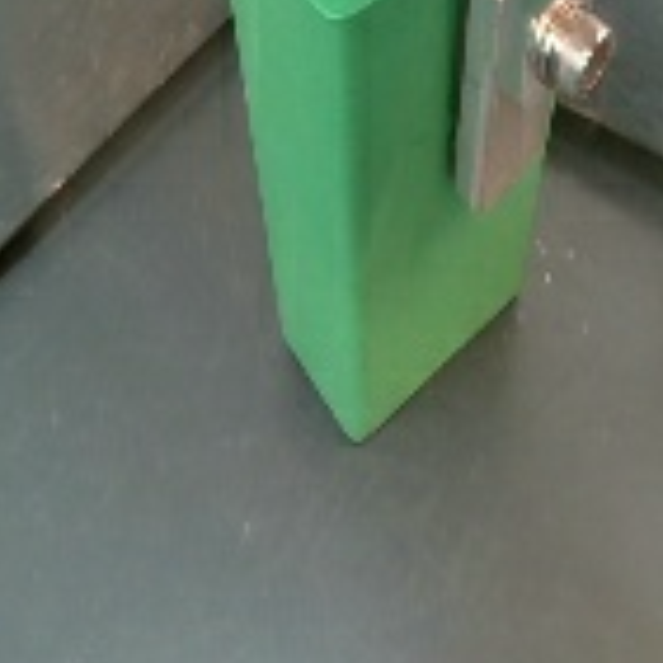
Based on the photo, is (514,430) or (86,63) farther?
(86,63)

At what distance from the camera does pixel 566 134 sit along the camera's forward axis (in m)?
0.228

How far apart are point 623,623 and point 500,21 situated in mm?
101

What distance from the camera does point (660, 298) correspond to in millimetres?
196

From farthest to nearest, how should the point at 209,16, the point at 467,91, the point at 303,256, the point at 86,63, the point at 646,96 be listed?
1. the point at 209,16
2. the point at 86,63
3. the point at 646,96
4. the point at 303,256
5. the point at 467,91

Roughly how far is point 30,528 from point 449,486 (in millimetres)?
102

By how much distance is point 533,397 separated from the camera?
7.37 inches

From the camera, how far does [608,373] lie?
0.615ft

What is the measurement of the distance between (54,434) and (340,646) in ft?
0.287

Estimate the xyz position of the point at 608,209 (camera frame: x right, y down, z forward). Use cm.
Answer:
(8.3, -2.7, 21.2)

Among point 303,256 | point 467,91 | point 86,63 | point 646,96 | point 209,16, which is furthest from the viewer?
point 209,16

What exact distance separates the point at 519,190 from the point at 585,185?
0.043 meters

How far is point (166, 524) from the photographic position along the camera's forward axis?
18.4 centimetres

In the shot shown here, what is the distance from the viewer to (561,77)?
0.123m

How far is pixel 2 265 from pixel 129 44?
65mm

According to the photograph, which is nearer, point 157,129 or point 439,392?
point 439,392

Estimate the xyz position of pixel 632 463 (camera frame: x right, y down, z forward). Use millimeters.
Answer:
(74, 24, 176)

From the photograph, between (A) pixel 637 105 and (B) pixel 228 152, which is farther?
(B) pixel 228 152

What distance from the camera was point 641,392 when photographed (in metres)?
0.184

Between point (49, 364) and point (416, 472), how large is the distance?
104 mm

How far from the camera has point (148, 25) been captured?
24.3cm

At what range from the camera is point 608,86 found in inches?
8.27

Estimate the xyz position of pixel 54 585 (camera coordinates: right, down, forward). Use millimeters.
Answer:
(-64, 44, 181)
